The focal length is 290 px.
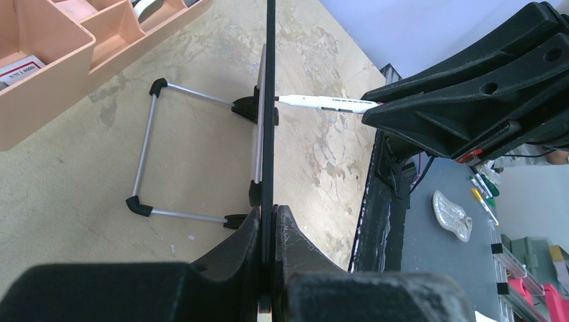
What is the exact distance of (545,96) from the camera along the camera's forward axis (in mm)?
173

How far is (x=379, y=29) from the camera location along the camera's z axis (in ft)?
2.406

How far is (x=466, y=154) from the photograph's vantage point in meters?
0.220

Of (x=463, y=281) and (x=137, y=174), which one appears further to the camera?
(x=463, y=281)

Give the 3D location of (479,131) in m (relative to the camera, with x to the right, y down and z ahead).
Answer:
(0.137, -0.023, 0.205)

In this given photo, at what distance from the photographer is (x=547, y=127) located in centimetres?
18.5

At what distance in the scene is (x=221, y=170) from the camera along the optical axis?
0.354 metres

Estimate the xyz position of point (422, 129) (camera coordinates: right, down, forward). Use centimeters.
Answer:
(10.5, -2.7, 22.5)

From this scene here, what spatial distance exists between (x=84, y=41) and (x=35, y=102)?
0.193 ft

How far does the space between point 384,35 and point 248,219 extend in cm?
76.2

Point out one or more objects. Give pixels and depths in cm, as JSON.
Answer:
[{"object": "marker", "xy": [329, 103], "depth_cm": 20.9}]

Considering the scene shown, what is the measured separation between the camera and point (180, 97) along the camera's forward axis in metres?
0.353

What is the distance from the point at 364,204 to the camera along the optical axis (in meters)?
0.510

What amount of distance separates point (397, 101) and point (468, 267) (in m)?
0.648

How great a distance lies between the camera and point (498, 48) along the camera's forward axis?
18.4cm

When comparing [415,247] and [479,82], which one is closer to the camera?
[479,82]

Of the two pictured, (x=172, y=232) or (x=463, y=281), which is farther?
(x=463, y=281)

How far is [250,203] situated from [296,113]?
19.1 cm
